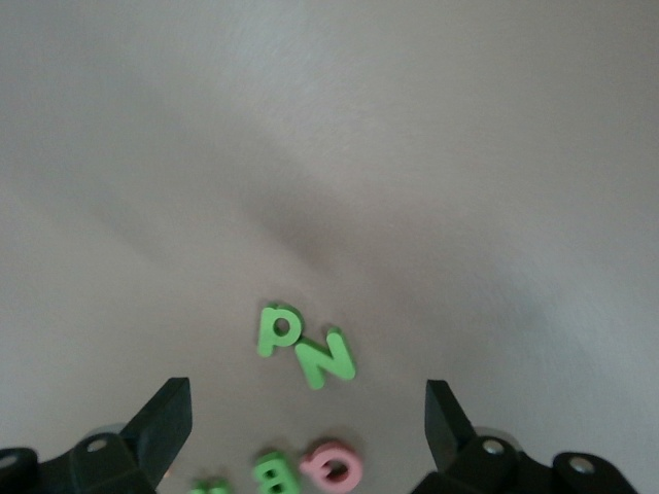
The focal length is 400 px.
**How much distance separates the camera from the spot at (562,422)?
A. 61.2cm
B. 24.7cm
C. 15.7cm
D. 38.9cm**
B

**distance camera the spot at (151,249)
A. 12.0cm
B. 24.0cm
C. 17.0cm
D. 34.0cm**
B

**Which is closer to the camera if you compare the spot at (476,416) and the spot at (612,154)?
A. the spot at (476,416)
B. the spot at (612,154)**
B

